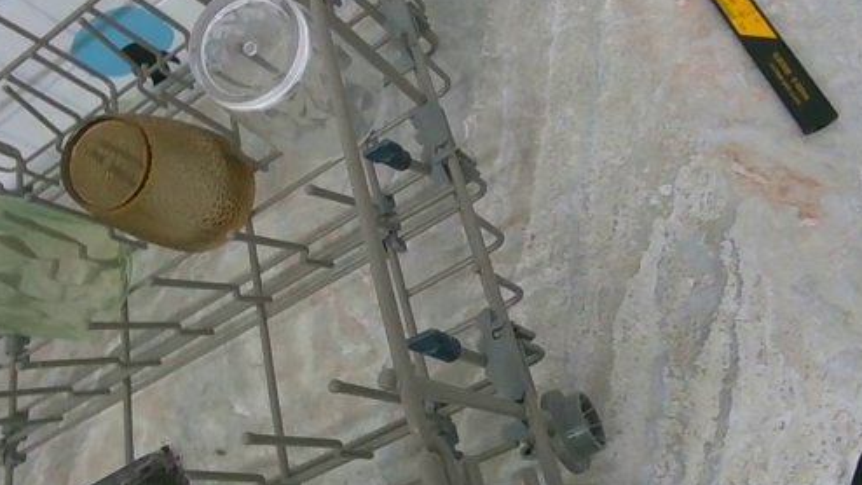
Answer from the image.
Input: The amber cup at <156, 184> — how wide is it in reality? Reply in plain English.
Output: Around 6.7cm, I'd say.
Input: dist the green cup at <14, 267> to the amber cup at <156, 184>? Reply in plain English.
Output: They're about 10.5cm apart.
